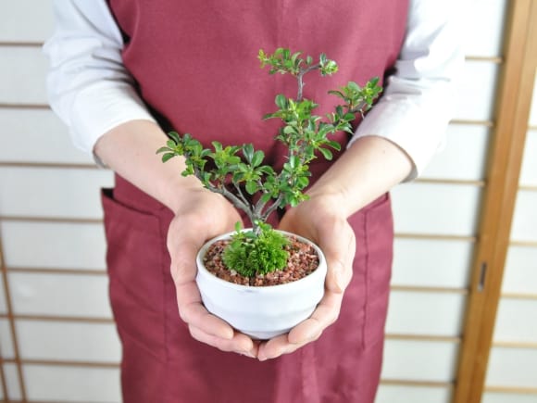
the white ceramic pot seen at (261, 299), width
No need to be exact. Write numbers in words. One hundred millimetres.
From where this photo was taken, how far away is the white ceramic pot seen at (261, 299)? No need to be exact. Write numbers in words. Six hundred seventy-eight millimetres.
